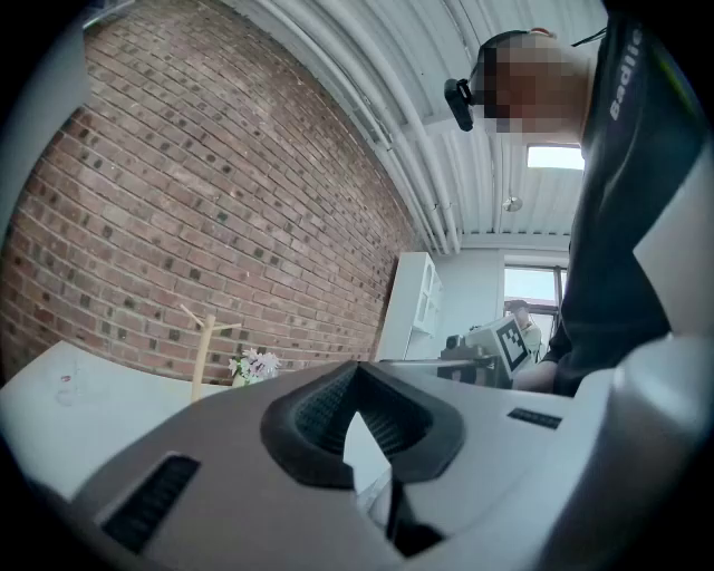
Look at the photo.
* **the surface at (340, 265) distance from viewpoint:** 107 cm
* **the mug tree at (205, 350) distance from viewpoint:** 29 cm
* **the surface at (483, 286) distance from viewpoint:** 219 cm
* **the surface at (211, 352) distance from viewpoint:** 52 cm
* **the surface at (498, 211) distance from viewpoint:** 183 cm
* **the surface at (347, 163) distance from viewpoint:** 103 cm
